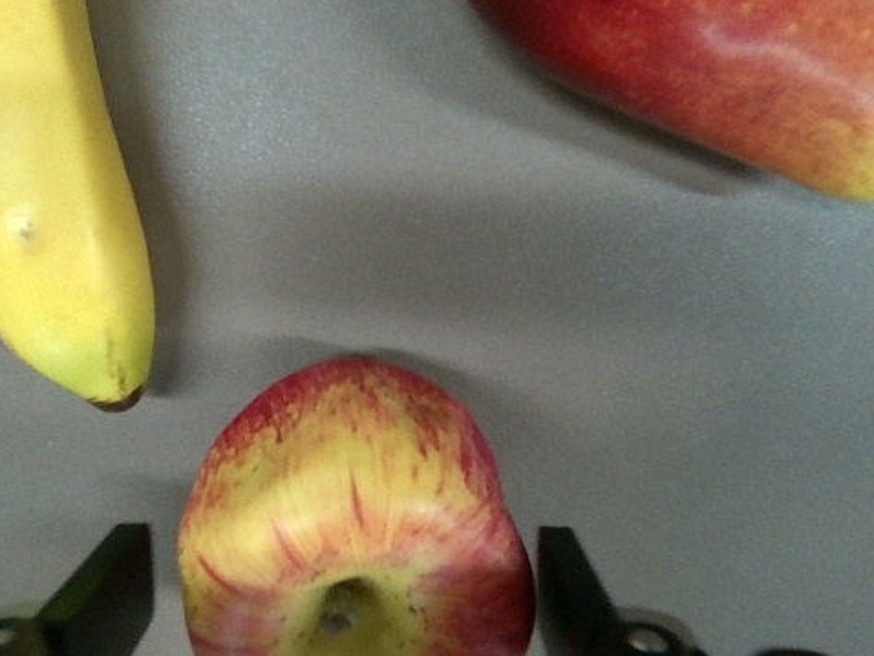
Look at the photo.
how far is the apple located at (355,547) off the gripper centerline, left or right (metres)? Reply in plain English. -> Estimate: 0.005 meters to the right.
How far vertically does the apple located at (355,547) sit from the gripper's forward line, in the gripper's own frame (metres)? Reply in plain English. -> Approximately 0.026 meters up.
